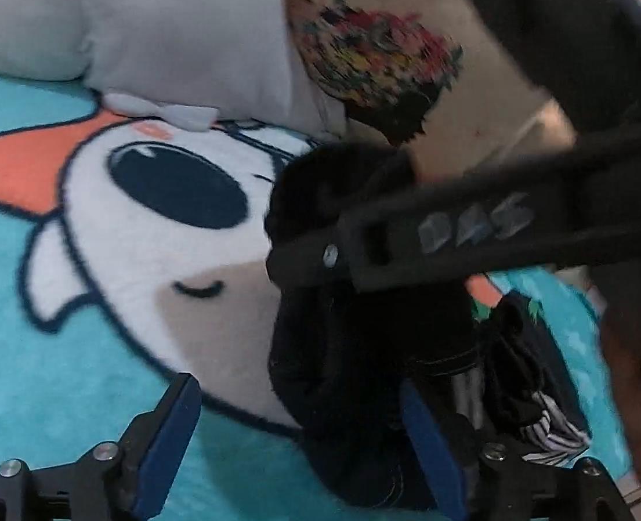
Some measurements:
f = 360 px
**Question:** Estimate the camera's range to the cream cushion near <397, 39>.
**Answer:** About 28.2 centimeters.

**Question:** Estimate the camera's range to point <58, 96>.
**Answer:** About 22.2 centimeters.

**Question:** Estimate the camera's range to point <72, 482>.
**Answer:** About 5.1 centimeters.

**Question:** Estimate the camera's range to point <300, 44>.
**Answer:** About 31.1 centimeters.

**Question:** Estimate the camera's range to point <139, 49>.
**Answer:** About 22.5 centimeters.

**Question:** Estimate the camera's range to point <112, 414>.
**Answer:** About 10.5 centimeters.

